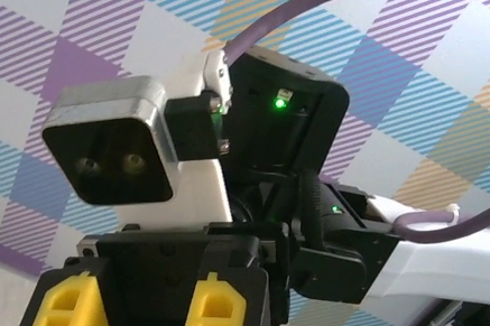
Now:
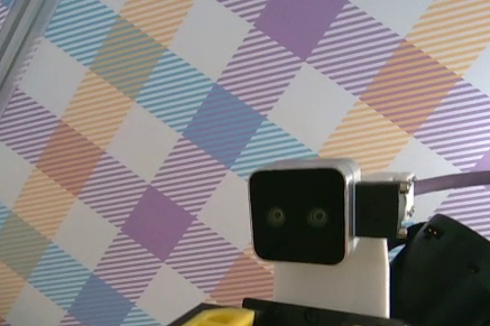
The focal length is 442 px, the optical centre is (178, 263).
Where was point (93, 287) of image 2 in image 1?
[29, 167]
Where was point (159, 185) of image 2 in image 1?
[70, 34]
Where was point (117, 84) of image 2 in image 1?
out of view
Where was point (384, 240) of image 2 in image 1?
moved
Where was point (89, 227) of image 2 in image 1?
[4, 101]
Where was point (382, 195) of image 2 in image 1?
moved
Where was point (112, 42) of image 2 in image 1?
out of view
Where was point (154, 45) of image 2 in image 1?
out of view
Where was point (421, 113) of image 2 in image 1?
out of view
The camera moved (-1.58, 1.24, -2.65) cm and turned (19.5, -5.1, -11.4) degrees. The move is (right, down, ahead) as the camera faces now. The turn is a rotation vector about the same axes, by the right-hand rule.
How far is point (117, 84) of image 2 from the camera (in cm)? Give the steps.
Same point in image 1: out of view, so can't triangulate
Depth by eye ~ 66.1 cm
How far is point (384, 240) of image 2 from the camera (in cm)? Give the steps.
Same point in image 1: it moved, so can't triangulate
Depth by eye ~ 17.5 cm
